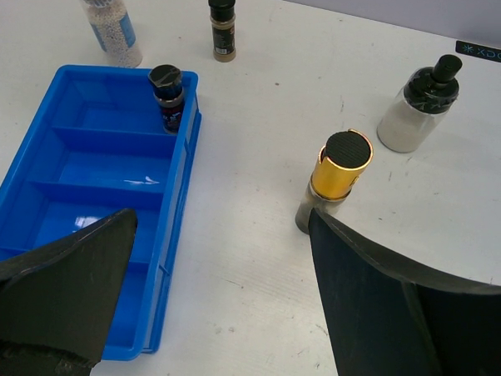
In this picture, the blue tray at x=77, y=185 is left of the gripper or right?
From what I can see, left.
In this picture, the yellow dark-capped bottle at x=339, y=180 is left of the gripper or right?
From what I can see, right.
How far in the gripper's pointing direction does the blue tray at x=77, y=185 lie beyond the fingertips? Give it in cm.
16.1 cm in the pointing direction.
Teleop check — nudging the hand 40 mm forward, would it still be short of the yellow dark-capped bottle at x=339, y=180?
yep
